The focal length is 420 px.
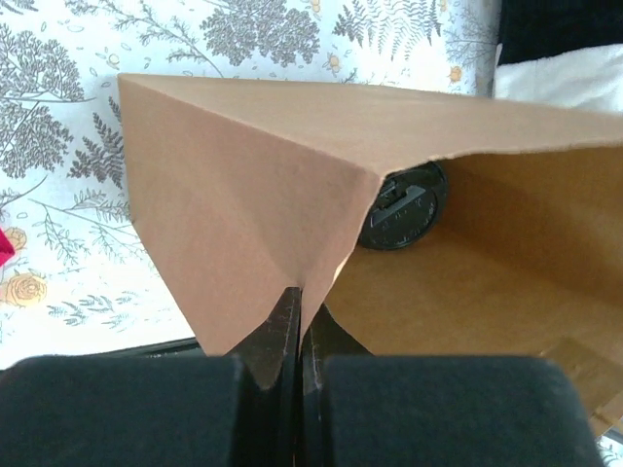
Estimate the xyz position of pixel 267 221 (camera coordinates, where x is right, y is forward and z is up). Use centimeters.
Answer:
(-1.5, 14.0, 0.4)

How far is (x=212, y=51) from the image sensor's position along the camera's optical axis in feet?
1.217

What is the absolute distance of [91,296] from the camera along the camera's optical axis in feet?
1.129

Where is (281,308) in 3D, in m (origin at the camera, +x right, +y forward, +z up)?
(-0.008, 0.116, -0.021)

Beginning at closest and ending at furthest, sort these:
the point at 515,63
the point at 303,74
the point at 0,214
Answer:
1. the point at 0,214
2. the point at 303,74
3. the point at 515,63

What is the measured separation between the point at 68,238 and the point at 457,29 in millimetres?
492

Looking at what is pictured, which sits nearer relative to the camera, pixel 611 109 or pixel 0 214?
pixel 0 214

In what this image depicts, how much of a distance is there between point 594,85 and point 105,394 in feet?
1.844

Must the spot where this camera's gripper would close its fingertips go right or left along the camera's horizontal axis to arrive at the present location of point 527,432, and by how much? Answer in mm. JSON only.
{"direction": "right", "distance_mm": 19}

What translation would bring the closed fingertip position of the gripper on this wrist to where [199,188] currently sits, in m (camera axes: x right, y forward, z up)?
(-0.048, 0.040, 0.041)

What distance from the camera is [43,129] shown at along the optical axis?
1.029 feet

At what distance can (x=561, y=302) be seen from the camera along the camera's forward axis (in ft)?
0.853

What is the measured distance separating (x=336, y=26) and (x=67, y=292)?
0.356 m

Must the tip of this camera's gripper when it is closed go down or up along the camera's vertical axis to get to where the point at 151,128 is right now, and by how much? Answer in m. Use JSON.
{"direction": "up", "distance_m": 0.082}

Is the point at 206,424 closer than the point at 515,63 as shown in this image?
Yes

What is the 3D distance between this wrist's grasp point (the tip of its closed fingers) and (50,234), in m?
0.267

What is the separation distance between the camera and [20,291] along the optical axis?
12.52 inches

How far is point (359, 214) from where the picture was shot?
0.101m

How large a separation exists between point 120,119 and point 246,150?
243mm

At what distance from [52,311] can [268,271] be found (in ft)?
0.902

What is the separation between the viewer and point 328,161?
0.358 feet

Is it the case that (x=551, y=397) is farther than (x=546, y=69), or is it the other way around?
(x=546, y=69)

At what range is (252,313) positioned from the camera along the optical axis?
0.497ft

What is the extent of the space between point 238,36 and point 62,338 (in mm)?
301

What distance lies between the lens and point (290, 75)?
0.413 m

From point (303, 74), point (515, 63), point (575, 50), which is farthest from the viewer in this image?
point (515, 63)

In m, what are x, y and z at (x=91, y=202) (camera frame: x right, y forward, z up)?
(-0.178, 0.336, 0.025)
